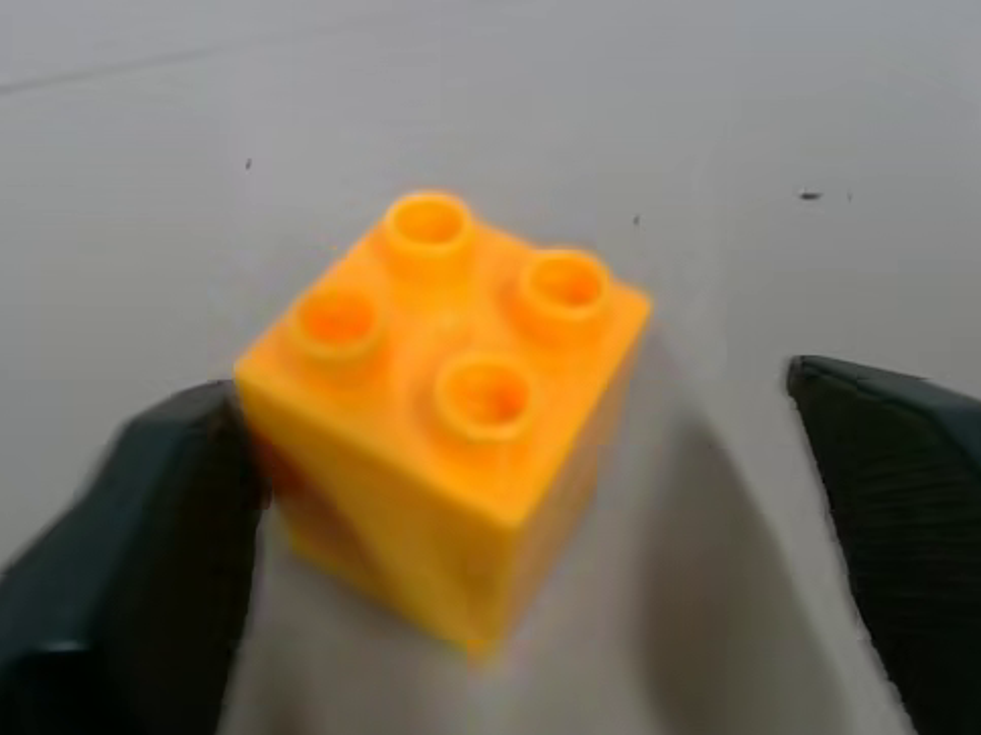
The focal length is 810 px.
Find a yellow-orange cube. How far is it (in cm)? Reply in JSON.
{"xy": [433, 396], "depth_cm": 7.6}
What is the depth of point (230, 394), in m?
0.087
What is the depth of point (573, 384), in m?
0.078
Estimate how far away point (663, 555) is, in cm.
9.7
